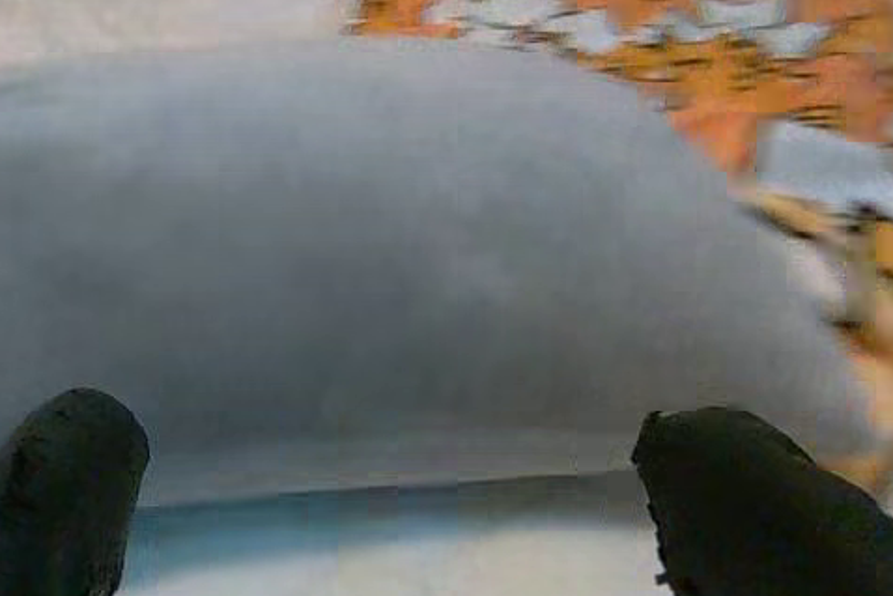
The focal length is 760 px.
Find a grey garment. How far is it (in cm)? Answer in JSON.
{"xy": [348, 264], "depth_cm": 23.1}
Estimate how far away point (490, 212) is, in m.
0.246
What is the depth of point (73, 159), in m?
0.219
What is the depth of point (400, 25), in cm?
66.4
